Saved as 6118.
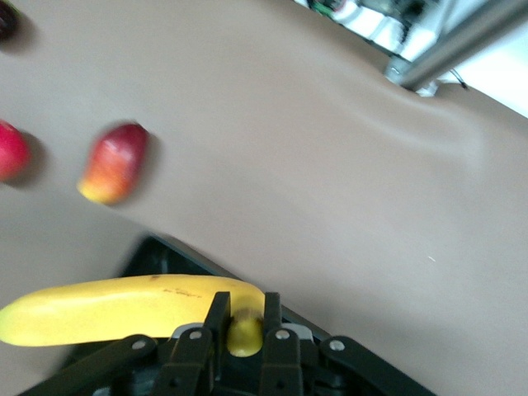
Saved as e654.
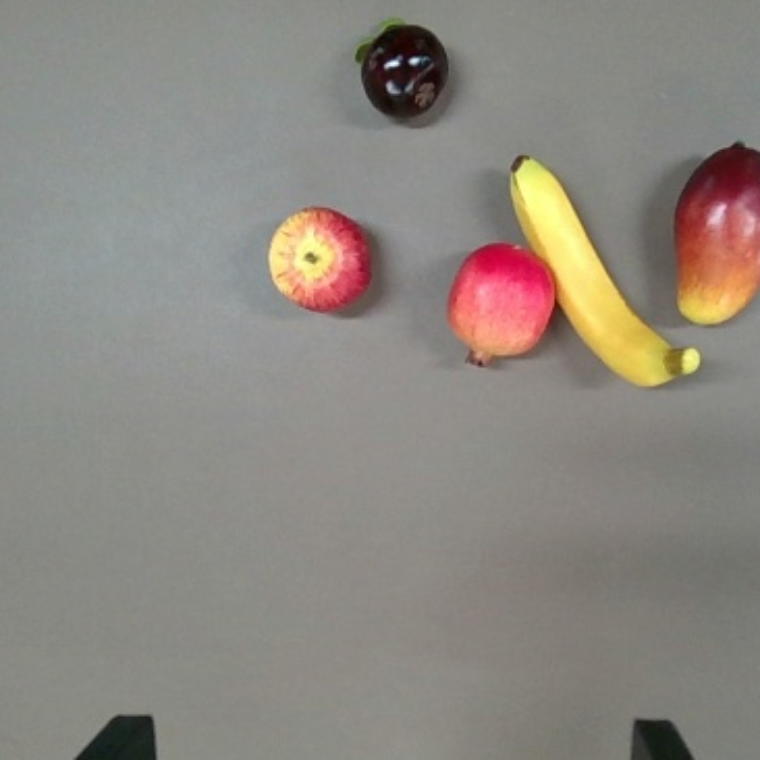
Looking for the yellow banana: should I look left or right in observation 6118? left
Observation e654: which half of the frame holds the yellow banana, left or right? right
